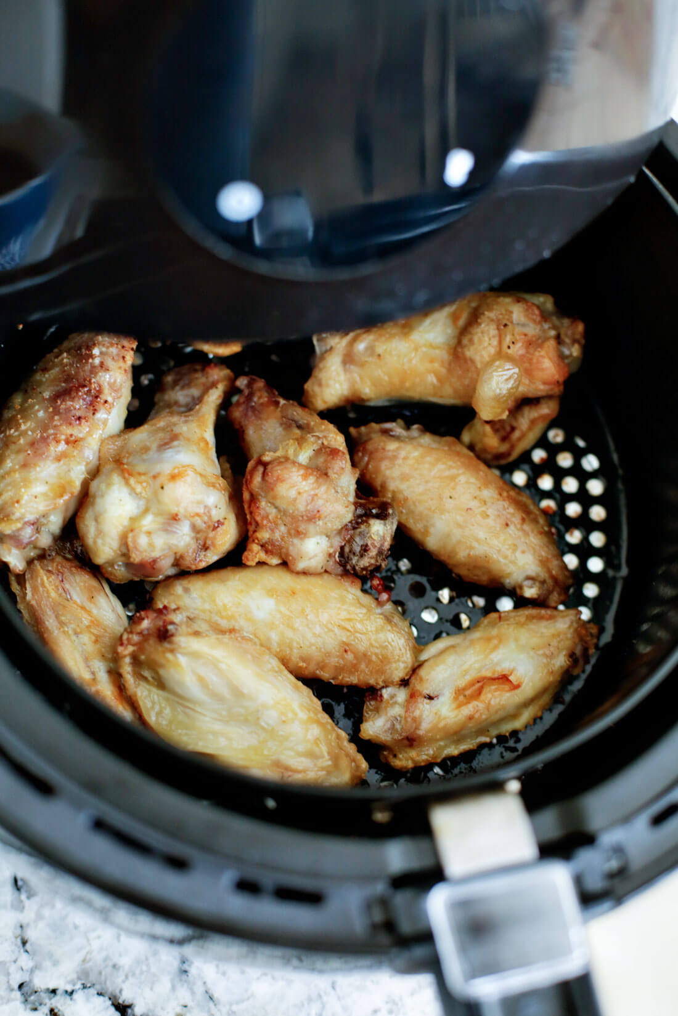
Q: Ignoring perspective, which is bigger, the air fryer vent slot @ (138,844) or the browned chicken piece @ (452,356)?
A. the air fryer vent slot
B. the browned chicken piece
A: B
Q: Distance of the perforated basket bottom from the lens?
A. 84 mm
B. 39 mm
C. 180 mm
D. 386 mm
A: D
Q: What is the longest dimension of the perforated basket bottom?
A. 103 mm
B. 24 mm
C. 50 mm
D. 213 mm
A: D
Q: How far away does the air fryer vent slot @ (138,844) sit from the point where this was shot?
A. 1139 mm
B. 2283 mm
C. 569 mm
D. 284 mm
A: D
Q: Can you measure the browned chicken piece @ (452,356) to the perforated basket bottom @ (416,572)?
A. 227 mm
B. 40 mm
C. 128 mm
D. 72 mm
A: D
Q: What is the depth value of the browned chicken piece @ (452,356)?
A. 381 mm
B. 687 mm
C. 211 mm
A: A
